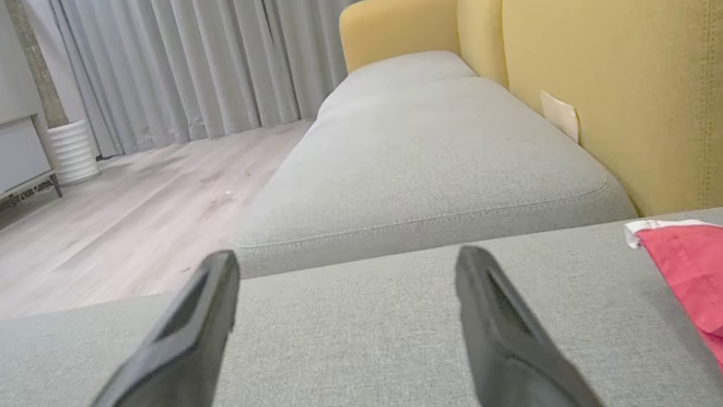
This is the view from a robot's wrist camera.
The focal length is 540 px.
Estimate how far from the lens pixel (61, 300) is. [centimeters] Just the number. 156.8
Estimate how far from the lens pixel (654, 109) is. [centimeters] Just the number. 64.3
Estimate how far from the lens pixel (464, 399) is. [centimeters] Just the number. 28.7
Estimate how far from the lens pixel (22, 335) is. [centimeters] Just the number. 49.4
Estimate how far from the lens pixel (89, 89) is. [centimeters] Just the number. 399.0
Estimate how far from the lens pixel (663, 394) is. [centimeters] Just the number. 26.9
